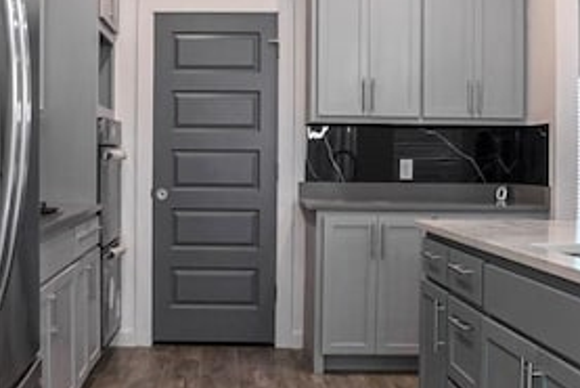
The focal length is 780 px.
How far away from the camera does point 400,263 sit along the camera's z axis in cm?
429

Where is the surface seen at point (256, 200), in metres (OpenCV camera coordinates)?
(-0.21, 0.04, 4.75)

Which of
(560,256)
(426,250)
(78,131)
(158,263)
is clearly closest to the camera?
(560,256)

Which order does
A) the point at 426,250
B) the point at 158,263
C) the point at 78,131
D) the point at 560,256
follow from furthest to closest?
the point at 158,263, the point at 78,131, the point at 426,250, the point at 560,256

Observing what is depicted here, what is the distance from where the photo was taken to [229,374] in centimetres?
420

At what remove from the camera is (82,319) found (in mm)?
3480

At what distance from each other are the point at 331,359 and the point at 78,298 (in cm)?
155

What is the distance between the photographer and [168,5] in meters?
4.66

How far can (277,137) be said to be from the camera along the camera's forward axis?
4746mm

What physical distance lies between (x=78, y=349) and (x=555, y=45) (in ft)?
9.35

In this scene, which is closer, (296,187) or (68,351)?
(68,351)

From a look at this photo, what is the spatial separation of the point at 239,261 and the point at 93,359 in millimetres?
1249

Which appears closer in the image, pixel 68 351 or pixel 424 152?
pixel 68 351

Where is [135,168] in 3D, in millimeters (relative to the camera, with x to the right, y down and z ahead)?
(-944, -153, 4690)

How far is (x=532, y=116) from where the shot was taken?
4.52 metres

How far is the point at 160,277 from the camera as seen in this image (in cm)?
473

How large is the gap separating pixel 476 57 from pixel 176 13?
177cm

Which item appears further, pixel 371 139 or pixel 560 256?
pixel 371 139

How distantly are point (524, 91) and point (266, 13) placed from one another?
1.55 m

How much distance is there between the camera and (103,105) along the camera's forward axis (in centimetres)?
437

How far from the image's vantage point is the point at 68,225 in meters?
3.00

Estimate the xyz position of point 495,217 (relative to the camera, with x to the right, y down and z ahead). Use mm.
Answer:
(1089, 118, 4359)

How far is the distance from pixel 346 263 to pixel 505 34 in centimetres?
159
